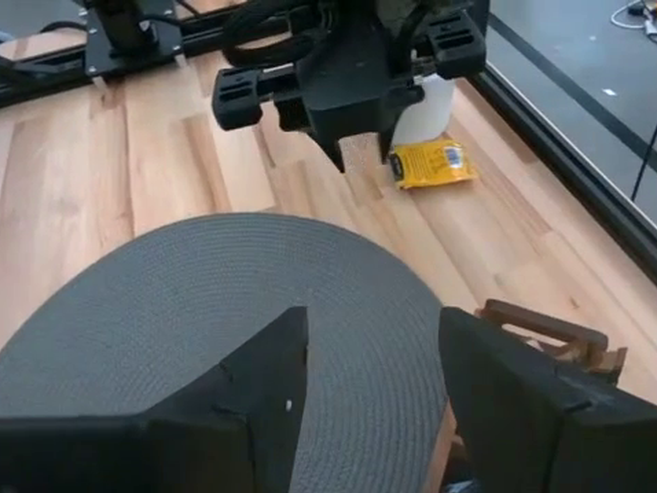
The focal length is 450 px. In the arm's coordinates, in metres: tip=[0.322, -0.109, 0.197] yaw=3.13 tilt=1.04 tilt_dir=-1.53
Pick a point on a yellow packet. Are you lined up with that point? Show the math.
Yellow packet: at (429, 164)
Where the gripper would land if lowered vertically: (386, 490)
Gap right in the picture ≈ 0.060 m
Gap up in the picture ≈ 0.273 m
Picture right, in the arm's axes = (cos(yaw), sin(yaw)) = (cos(3.13), sin(3.13)) = (-1.000, 0.012)
Picture up, in the arm's axes = (-sin(yaw), cos(yaw)) = (-0.012, -1.000)
Move = gap right × picture right + gap up × picture up = 0.060 × (-1.000, 0.012) + 0.273 × (-0.012, -1.000) = (-0.063, -0.272) m
Goal = tip + move = (0.322, -0.109) + (-0.063, -0.272) = (0.259, -0.381) m
Distance to move = √((-0.063)² + (-0.272)²) = 0.279 m
Lined up (within 0.02 m)? 0.279 ≥ 0.02, so no
